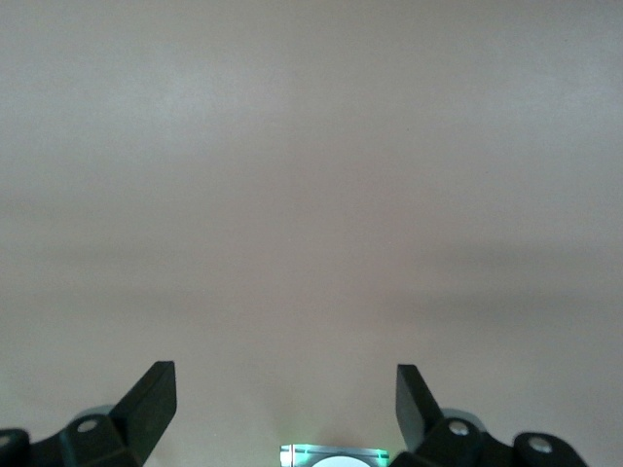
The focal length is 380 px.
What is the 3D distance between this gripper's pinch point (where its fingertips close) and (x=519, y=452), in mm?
93

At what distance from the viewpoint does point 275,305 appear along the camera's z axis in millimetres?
624

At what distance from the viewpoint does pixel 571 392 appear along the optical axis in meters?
0.610

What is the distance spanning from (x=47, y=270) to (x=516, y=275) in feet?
2.548

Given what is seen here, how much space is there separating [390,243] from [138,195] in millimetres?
409

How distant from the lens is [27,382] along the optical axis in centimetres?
69.6

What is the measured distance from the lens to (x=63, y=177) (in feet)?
1.990

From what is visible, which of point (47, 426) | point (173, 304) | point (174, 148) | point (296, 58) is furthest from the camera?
point (47, 426)

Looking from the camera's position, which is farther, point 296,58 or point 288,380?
point 288,380

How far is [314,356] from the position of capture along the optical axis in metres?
0.637

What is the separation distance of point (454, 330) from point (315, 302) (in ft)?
0.747

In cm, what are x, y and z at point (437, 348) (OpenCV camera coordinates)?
(20.3, 18.7, 61.5)

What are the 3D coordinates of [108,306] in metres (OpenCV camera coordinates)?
(-0.357, 0.125, 0.649)

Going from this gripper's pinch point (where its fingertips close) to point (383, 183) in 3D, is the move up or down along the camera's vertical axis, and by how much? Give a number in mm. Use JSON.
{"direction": "up", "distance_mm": 138}

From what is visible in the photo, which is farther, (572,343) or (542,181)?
(572,343)

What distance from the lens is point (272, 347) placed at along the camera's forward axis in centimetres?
64.0

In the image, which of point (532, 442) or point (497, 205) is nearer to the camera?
point (532, 442)

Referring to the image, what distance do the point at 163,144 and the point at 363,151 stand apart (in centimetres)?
31.0

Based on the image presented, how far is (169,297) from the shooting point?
2.087ft

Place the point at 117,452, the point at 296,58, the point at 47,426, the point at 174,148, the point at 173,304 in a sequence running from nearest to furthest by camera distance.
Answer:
the point at 117,452 → the point at 296,58 → the point at 174,148 → the point at 173,304 → the point at 47,426

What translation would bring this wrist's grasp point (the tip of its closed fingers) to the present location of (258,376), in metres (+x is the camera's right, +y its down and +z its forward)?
(-0.086, 0.186, 0.490)

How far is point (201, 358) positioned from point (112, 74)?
1.578ft

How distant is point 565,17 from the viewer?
50.3 cm

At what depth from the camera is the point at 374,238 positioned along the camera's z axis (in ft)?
1.926

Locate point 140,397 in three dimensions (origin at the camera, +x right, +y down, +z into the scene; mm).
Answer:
(-56, 53, 121)

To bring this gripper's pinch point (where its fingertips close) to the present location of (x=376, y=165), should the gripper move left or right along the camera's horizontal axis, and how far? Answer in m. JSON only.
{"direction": "right", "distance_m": 0.104}

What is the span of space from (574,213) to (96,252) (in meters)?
0.759
